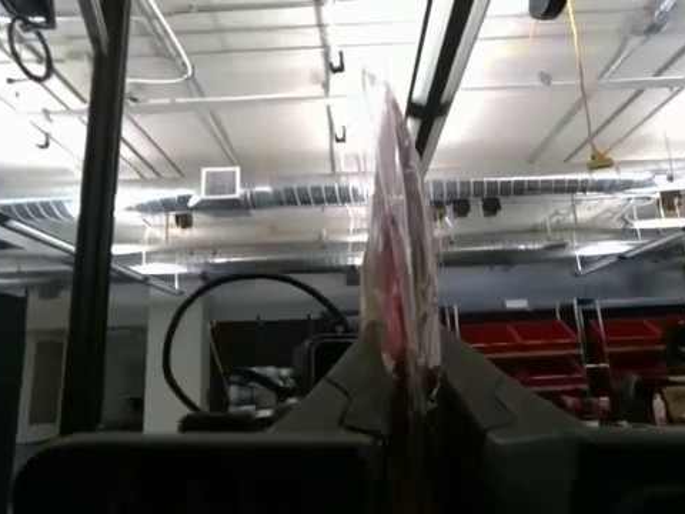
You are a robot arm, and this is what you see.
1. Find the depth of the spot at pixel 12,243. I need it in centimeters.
~484.5 cm
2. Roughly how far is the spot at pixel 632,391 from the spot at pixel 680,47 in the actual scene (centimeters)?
~236.0 cm
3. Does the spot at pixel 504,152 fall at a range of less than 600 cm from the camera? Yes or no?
Yes
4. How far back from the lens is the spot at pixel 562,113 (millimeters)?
~3574 mm
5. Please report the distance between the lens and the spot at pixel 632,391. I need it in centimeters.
~315.8 cm
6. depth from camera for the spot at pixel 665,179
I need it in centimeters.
~402.5 cm
